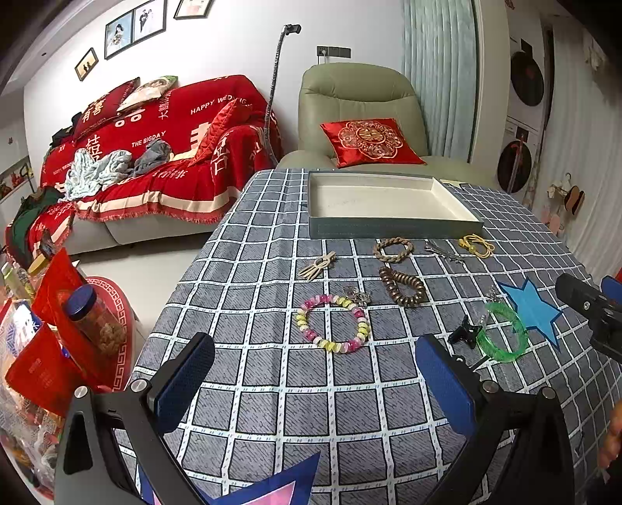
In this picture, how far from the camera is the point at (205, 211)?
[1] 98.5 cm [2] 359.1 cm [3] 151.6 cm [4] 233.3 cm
1

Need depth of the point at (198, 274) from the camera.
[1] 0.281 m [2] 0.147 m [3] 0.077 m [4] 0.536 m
1

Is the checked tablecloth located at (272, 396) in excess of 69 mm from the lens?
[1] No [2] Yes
2

